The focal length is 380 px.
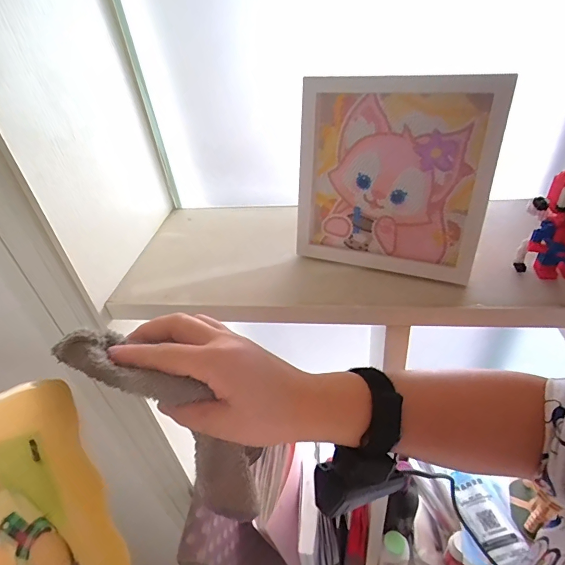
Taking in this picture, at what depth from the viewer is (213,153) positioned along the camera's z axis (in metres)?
0.81

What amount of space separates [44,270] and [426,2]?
0.45 m

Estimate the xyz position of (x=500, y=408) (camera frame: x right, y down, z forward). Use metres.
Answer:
(0.170, 0.098, 0.299)

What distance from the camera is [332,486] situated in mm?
285

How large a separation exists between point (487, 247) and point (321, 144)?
216 mm

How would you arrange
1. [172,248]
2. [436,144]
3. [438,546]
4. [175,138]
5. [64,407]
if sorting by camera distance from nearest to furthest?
[64,407] → [436,144] → [172,248] → [175,138] → [438,546]

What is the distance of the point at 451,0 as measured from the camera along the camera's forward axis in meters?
0.34

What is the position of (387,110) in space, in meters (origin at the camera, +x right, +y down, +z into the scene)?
(0.094, -0.154, 0.343)

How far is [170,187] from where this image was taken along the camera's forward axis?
1.773ft

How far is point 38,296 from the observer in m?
0.37

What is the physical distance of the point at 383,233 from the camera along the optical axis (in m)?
0.39

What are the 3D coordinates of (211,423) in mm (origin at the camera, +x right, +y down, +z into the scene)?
(-48, 95, 259)

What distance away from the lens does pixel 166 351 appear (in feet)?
0.87

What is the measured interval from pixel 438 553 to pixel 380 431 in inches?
33.15

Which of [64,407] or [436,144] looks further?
[436,144]

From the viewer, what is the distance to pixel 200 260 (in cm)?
45.5

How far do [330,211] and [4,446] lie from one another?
32.6 centimetres

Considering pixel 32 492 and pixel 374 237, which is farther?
pixel 374 237

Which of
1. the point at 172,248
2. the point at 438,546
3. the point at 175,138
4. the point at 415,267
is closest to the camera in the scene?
the point at 415,267

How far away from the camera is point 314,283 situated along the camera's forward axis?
0.40 metres

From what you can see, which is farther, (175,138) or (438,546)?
(438,546)

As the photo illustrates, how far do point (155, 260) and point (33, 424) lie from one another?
24.7cm

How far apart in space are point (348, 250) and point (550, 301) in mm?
187
